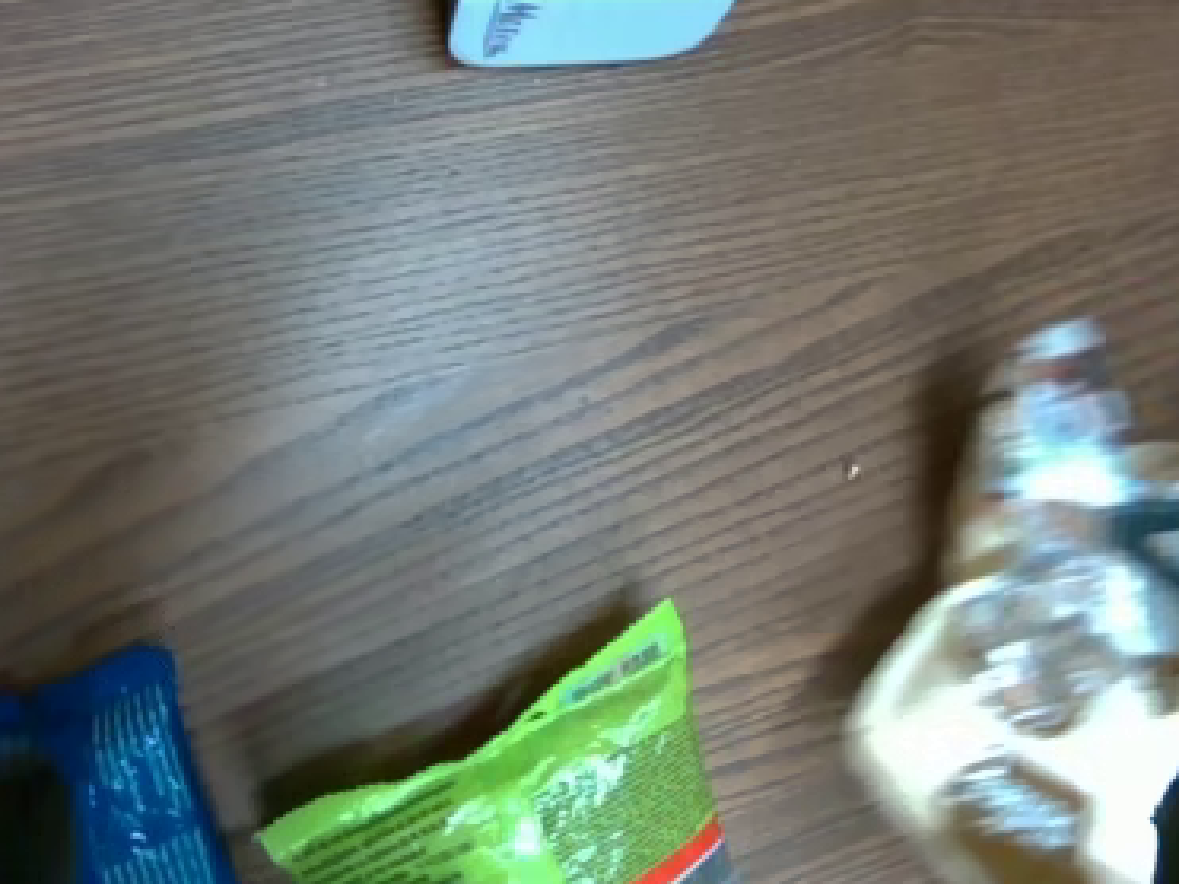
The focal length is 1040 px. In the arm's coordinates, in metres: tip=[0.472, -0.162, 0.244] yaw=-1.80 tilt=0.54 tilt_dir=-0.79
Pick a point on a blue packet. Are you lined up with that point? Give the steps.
Blue packet: pixel (100, 717)
Spot straight below the gripper: (368, 542)
Gap right in the picture ≈ -0.077 m
Gap up in the picture ≈ -0.046 m
Picture right, in the arm's axes = (cos(yaw), sin(yaw)) = (cos(-1.80), sin(-1.80)) = (-0.227, -0.974)
Picture up, in the arm's axes = (-sin(yaw), cos(yaw)) = (0.974, -0.227)
Move = gap right * picture right + gap up * picture up = -0.077 * (-0.227, -0.974) + (-0.046) * (0.974, -0.227) = (-0.027, 0.085) m
New position = tip + move = (0.472, -0.162) + (-0.027, 0.085) = (0.445, -0.077) m
Length of the move = sqrt((-0.027)^2 + 0.085^2) = 0.089 m
Lined up (within 0.02 m)? 0.089 >= 0.02, so no
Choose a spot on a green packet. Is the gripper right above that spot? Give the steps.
Green packet: pixel (557, 828)
Spot straight below the gripper: (368, 542)
Gap right in the picture ≈ 0.055 m
Gap up in the picture ≈ -0.086 m
Picture right, in the arm's axes = (cos(yaw), sin(yaw)) = (cos(-1.80), sin(-1.80)) = (-0.227, -0.974)
Picture up, in the arm's axes = (-sin(yaw), cos(yaw)) = (0.974, -0.227)
Move = gap right * picture right + gap up * picture up = 0.055 * (-0.227, -0.974) + (-0.086) * (0.974, -0.227) = (-0.096, -0.034) m
New position = tip + move = (0.472, -0.162) + (-0.096, -0.034) = (0.376, -0.196) m
Length of the move = sqrt((-0.096)^2 + (-0.034)^2) = 0.102 m
Lined up (within 0.02 m)? 0.102 >= 0.02, so no
